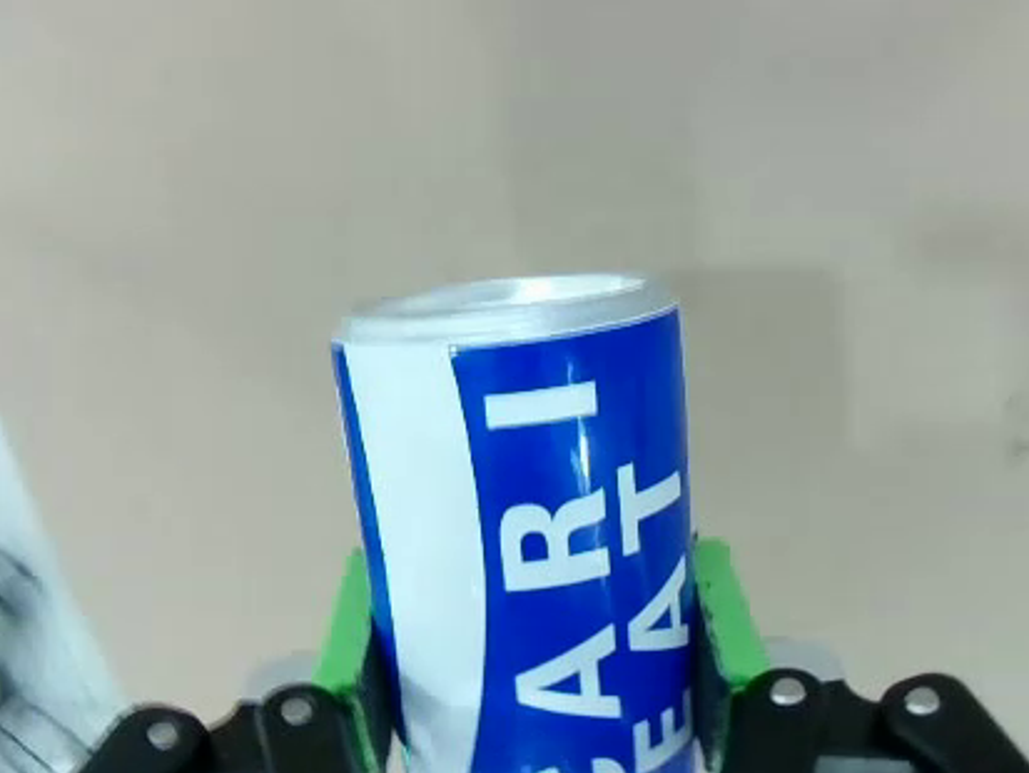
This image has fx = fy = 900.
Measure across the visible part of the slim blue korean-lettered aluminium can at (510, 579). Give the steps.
True span ≈ 4.1 cm
Opposite edges: (374, 588), (689, 569)
Span in the image = √((689 − 374)² + (588 − 569)²) = 316 px
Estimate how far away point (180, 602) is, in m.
0.355
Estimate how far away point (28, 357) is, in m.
0.366
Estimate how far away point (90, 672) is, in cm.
62.2
